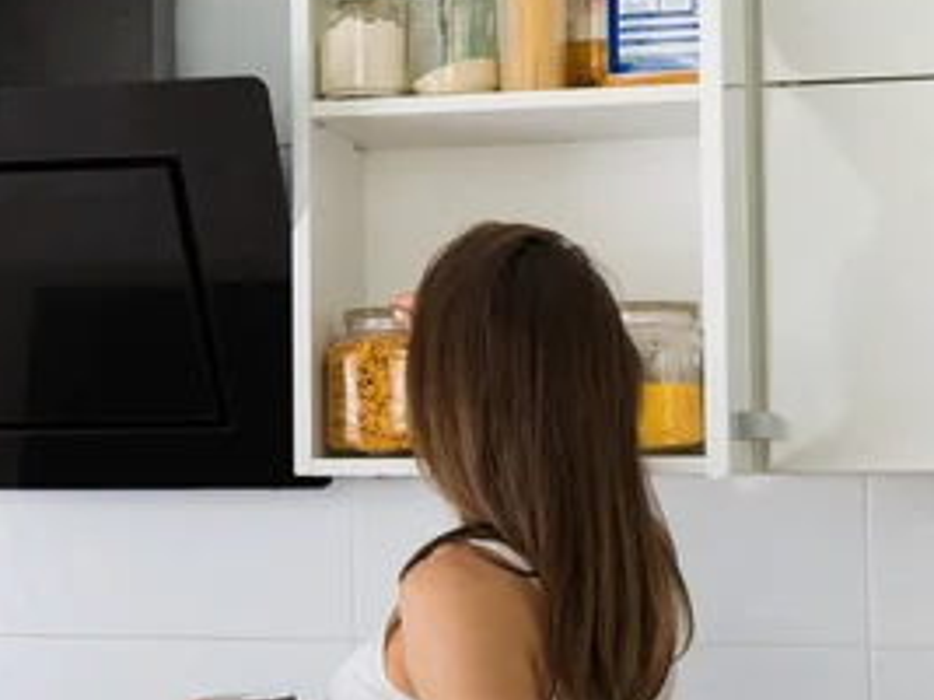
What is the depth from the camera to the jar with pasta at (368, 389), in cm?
239.1
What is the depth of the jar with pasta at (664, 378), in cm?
230.5
